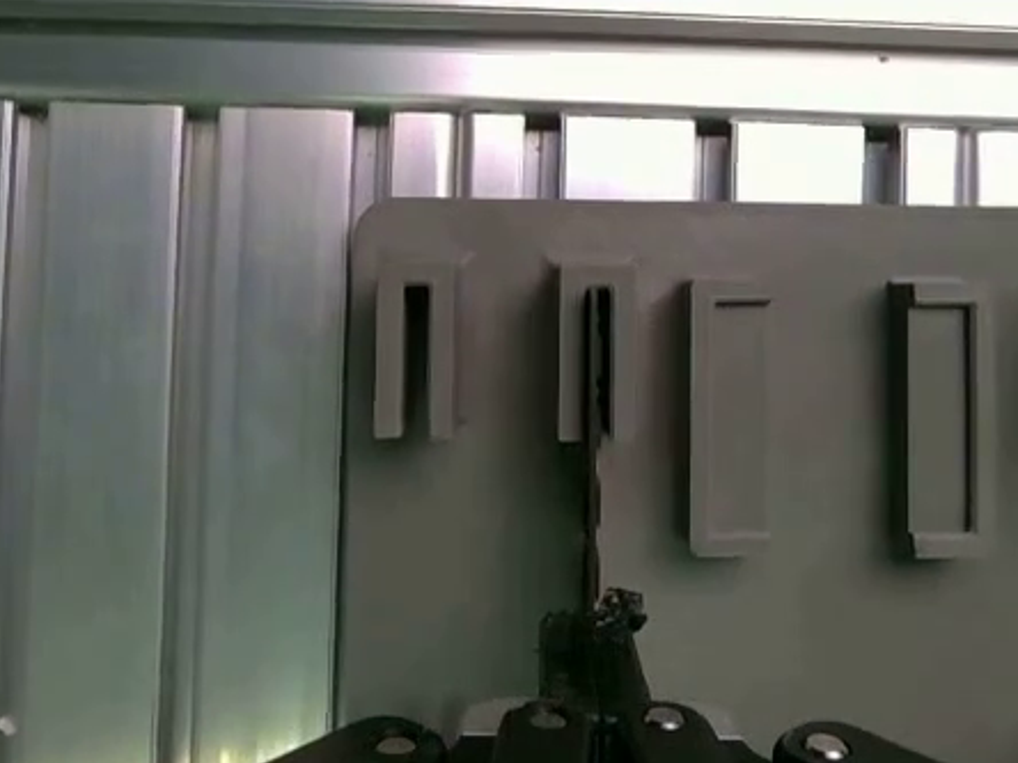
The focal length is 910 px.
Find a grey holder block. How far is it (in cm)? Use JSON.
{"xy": [943, 406], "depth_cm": 19.3}
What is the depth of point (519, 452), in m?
0.202
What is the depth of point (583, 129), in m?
0.209
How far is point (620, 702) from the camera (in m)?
0.126
